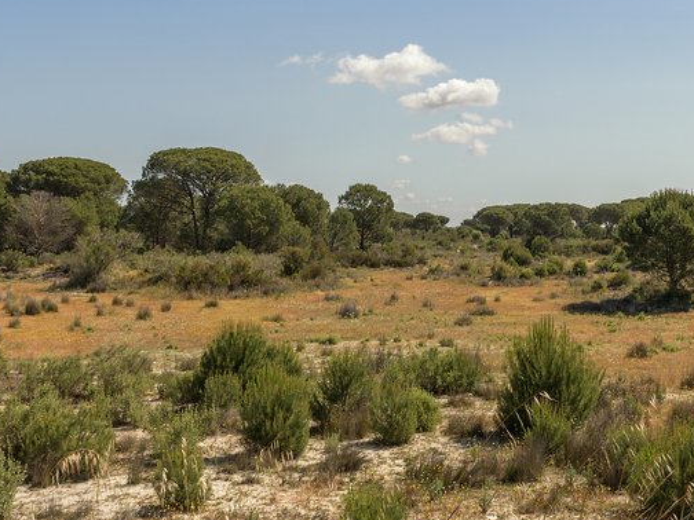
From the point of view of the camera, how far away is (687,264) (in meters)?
29.6

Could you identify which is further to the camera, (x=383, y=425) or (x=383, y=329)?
(x=383, y=329)

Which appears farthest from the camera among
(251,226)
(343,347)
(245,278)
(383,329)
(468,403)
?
(251,226)

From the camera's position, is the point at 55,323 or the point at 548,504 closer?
the point at 548,504

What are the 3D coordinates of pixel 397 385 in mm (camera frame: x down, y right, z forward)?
(2121, 912, 12467)

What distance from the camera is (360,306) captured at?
3183 cm

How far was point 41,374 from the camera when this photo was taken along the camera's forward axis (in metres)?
15.0

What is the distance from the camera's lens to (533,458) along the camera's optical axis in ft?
29.2

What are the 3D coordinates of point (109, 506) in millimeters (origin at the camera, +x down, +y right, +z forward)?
(2641, -2486, 8564)

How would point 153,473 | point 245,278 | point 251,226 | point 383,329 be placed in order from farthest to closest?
1. point 251,226
2. point 245,278
3. point 383,329
4. point 153,473

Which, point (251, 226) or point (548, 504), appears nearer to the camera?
point (548, 504)

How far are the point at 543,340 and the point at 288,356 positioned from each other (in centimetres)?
561

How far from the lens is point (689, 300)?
29885 mm

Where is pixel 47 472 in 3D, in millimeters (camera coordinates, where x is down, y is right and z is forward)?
(2533, -3523, 9659)

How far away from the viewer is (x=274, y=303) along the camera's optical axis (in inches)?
1324

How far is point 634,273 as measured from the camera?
128ft

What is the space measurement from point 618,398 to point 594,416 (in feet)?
7.87

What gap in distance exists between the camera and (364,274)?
46.8 metres

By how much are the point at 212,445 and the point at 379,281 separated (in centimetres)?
3213

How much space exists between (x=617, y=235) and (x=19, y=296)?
26.8 meters

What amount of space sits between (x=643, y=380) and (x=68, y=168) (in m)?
66.1

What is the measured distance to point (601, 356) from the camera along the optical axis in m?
19.1

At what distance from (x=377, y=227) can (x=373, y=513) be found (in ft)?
198
